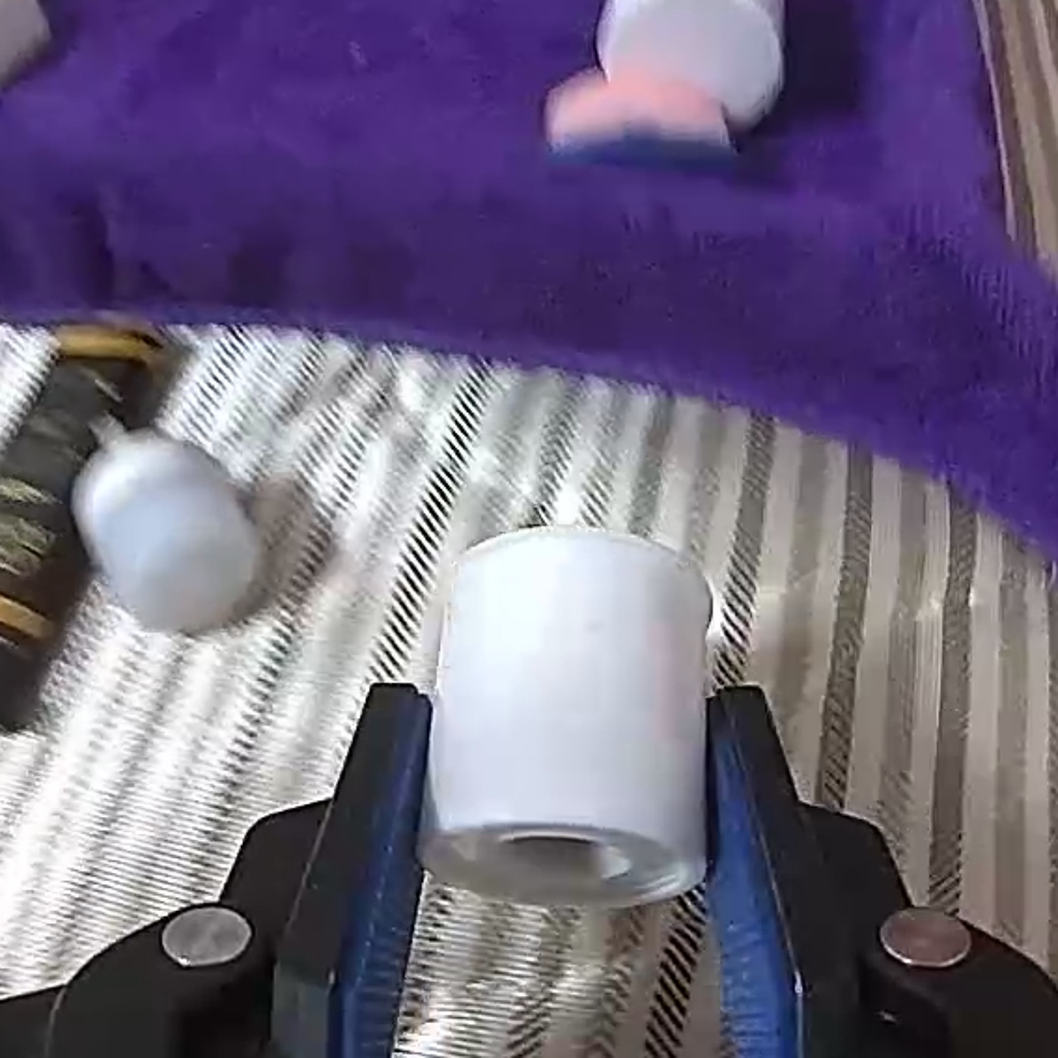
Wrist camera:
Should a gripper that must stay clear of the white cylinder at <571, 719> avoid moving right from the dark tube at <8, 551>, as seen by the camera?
yes
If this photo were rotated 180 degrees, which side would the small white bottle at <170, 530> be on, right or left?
right
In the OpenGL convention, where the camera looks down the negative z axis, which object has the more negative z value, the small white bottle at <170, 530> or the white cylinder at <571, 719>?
the small white bottle
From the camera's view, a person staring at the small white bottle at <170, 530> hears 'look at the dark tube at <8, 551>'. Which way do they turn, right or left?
left
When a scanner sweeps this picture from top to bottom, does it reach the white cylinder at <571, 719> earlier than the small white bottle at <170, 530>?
no
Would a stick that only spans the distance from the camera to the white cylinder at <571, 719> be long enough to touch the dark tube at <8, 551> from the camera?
no
